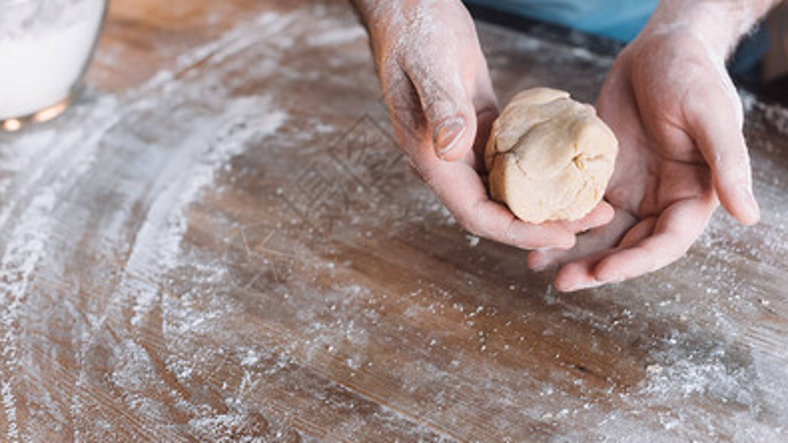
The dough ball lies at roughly six hundred sixty millimetres from the camera.
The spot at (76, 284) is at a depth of six hundred ninety-two millimetres.
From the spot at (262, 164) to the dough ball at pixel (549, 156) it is two hundred nine millimetres.
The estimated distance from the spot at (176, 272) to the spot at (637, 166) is two hundred eighty-seven millimetres.
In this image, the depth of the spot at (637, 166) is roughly six hundred ninety-eight millimetres.
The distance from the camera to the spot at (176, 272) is six hundred ninety-six millimetres.
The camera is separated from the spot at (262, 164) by seven hundred seventy-eight millimetres.
